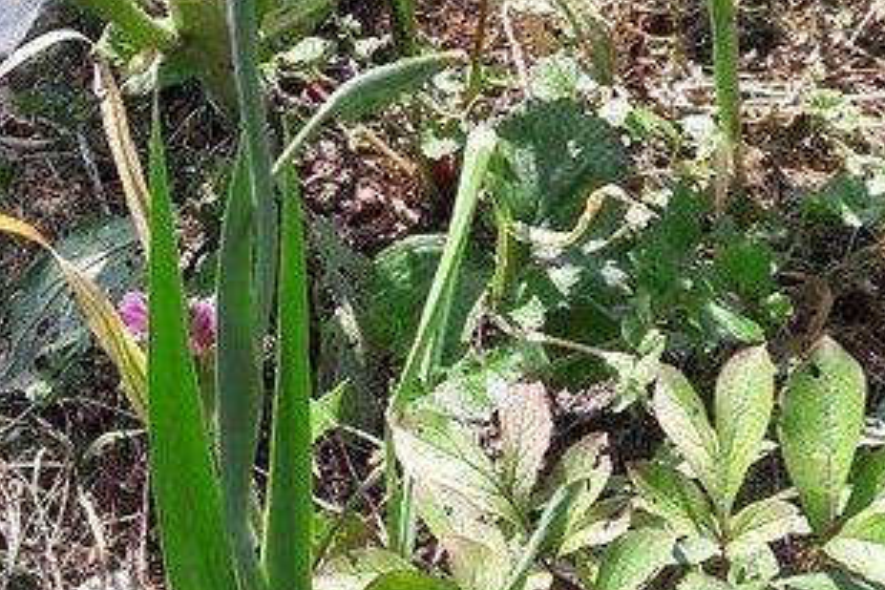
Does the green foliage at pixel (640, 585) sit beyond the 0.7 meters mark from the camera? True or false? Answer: True
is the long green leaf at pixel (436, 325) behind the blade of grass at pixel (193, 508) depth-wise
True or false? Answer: True
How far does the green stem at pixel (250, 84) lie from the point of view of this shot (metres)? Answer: 0.85
